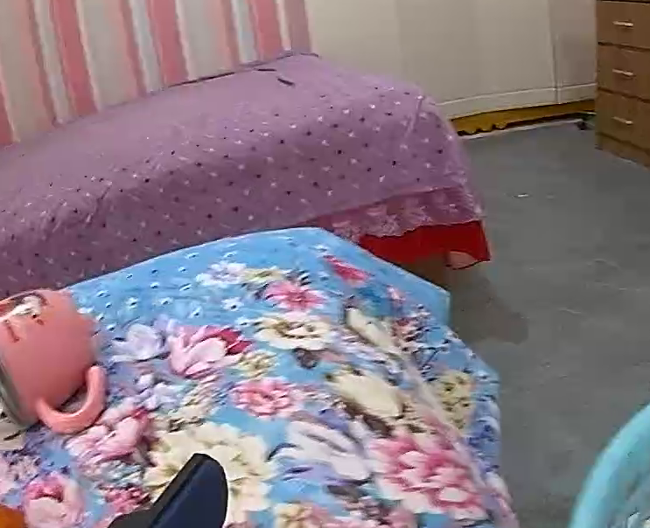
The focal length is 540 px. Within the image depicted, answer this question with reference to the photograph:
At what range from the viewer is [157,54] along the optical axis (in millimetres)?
2629

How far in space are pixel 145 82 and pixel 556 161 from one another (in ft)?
6.82

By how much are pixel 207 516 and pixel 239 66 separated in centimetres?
286.7

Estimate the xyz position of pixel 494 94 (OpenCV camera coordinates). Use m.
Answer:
(0.787, -0.834, 2.442)

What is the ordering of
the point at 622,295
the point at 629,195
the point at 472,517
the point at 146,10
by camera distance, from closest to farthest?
the point at 472,517
the point at 622,295
the point at 629,195
the point at 146,10

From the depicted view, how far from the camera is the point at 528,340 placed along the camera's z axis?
1.05 m

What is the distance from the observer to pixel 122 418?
0.29 meters

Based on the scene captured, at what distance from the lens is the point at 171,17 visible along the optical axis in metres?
2.56

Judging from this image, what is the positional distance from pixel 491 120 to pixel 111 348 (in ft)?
8.04

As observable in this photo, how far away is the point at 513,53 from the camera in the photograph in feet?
7.78

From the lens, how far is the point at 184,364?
0.31 metres

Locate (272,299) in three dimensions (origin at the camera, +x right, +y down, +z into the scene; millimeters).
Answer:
(-35, 23, 356)

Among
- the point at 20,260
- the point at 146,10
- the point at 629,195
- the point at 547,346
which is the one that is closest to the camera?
the point at 20,260

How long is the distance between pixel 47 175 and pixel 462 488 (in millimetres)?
1197

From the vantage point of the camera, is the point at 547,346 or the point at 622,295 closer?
the point at 547,346

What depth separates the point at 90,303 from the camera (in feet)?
1.32

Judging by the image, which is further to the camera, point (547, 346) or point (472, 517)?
point (547, 346)

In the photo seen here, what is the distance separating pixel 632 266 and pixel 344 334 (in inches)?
46.26

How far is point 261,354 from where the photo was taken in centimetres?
30.6

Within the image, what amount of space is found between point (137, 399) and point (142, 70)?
8.985 ft

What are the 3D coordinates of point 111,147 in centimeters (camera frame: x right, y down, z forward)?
(-50.9, -27.4, 118.4)

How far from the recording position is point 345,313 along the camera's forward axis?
34.2 cm

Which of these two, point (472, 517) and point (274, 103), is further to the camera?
point (274, 103)
